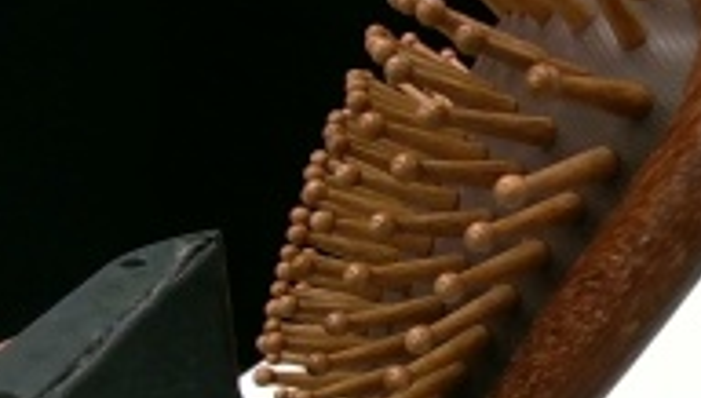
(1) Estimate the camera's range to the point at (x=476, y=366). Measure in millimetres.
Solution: Approx. 97 millimetres
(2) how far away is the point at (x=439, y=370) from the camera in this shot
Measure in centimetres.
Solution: Approx. 9.8 centimetres
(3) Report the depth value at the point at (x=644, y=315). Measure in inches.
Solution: Approx. 3.0 inches
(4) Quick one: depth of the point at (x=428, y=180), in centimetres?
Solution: Approx. 11.0 centimetres
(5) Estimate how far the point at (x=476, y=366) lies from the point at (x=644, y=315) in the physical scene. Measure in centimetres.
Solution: Approx. 2.6 centimetres
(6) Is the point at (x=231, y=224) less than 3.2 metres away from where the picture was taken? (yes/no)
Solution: Yes
